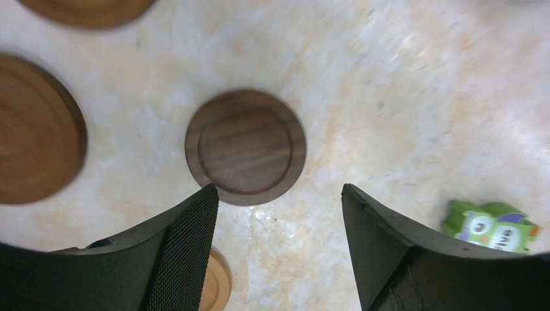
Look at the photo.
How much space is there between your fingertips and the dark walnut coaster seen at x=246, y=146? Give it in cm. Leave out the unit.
6.9
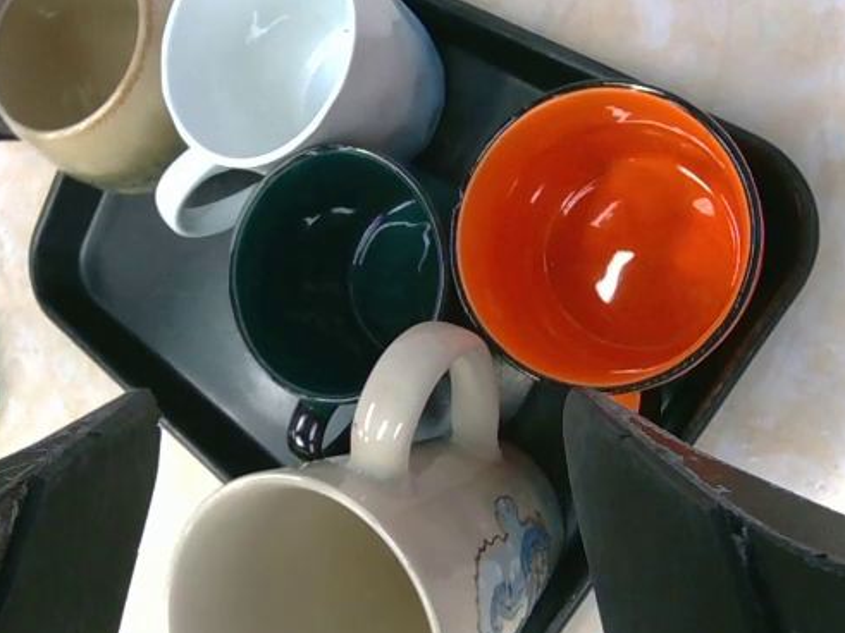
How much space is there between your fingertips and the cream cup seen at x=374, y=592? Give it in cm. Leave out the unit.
12.8
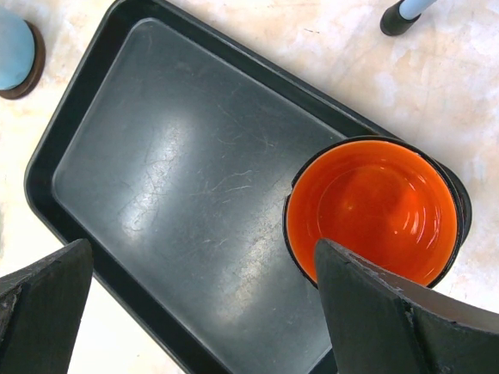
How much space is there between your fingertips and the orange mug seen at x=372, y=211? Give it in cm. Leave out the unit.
16.5
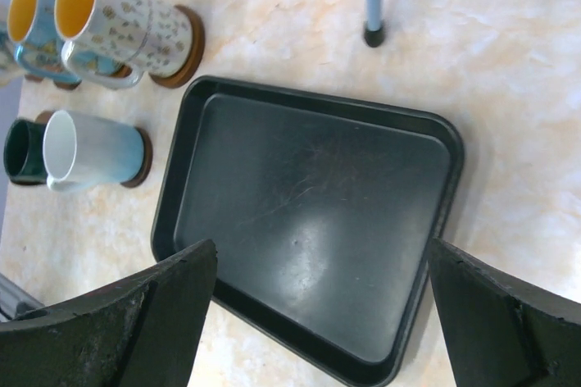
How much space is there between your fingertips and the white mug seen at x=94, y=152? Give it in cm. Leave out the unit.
41.2
